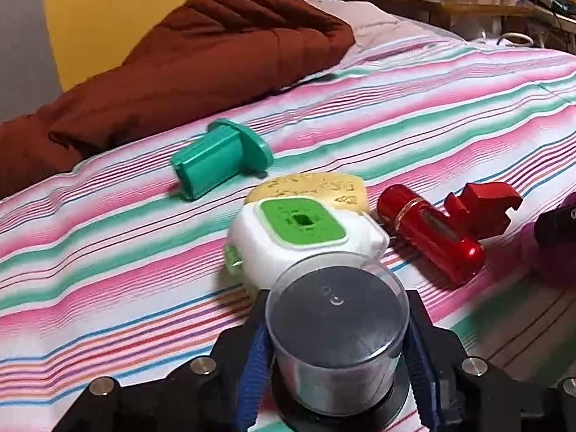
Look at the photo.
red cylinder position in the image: (430, 233)
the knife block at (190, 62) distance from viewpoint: knife block not found
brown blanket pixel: (181, 72)
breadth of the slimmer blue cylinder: no slimmer blue cylinder in this image
